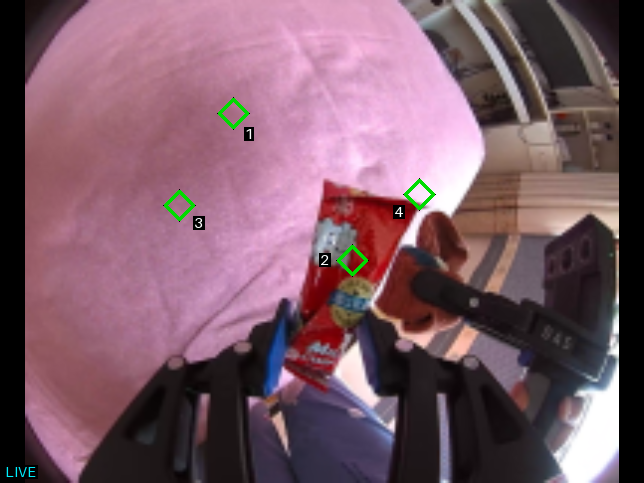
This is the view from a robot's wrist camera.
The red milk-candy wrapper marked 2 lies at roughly 4 in from the camera.
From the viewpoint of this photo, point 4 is 11 in away.
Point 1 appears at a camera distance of 7 in.
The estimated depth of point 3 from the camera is 7 in.
